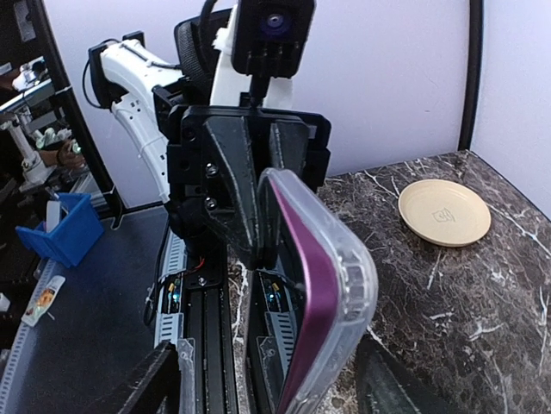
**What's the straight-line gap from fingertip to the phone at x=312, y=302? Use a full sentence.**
The distance separating the phone at x=312, y=302 from the fingertips is 4.5 cm.

